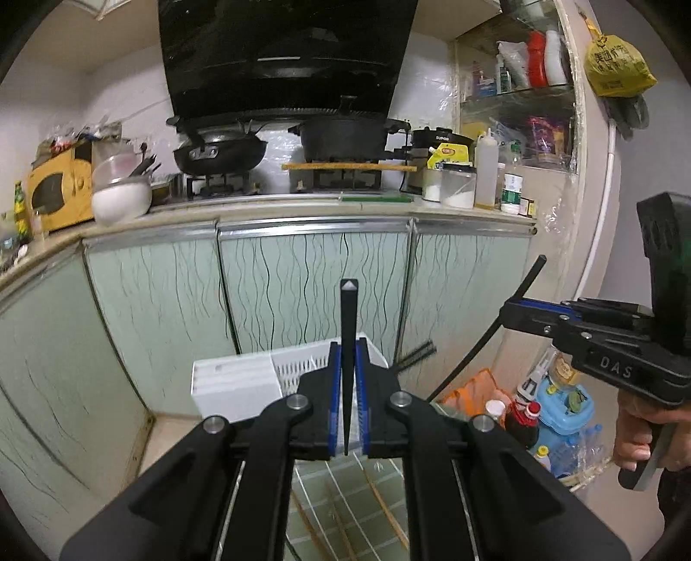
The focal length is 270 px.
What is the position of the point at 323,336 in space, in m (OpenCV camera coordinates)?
(-0.058, 0.134, 0.695)

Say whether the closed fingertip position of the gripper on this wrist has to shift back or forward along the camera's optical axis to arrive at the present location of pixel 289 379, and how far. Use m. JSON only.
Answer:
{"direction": "forward", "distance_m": 0.222}

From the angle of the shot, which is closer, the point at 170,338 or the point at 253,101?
the point at 170,338

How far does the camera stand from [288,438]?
0.066m

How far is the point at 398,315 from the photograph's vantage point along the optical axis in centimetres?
70.3

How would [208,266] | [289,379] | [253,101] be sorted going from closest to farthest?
[289,379], [208,266], [253,101]

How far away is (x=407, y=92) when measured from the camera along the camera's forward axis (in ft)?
3.091

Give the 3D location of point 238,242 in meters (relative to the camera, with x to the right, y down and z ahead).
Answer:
(-0.239, -0.097, 0.555)

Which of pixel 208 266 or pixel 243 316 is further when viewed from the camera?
pixel 243 316

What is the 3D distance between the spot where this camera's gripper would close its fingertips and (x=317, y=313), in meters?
0.540

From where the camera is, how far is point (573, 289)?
0.582m

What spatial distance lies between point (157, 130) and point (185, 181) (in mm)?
362

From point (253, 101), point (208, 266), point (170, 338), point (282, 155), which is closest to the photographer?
point (208, 266)

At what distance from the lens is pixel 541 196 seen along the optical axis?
2.011ft

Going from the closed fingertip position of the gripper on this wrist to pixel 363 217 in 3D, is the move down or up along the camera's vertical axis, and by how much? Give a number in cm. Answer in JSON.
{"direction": "up", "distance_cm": 18.8}

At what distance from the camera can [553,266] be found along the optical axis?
0.608 m

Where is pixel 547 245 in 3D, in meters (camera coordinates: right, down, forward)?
(0.612, -0.122, 0.626)

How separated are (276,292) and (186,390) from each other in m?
0.485

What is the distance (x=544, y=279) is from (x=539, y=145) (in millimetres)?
465

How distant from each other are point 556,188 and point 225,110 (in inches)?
47.34

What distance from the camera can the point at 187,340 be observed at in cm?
63.2

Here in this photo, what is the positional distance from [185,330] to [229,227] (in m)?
0.314

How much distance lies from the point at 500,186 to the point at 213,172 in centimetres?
89.6

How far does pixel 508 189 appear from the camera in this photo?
662mm

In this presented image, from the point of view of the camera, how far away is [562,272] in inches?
22.62

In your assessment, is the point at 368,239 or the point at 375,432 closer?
the point at 375,432

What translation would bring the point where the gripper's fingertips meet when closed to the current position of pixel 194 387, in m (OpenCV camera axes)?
(-0.173, 0.083, 0.123)
